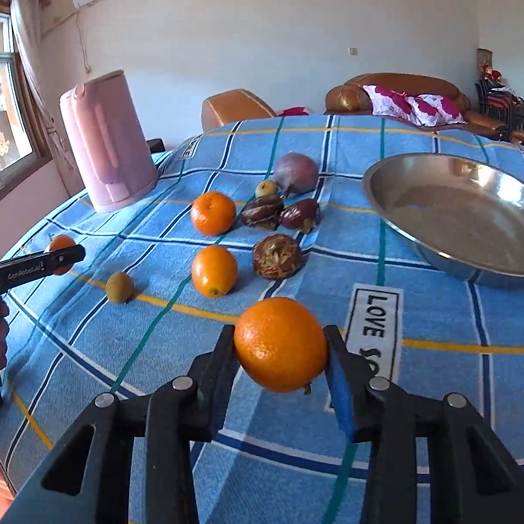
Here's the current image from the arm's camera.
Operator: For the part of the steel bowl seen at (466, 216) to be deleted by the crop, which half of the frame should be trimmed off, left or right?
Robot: right
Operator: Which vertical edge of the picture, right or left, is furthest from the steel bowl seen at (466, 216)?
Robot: left
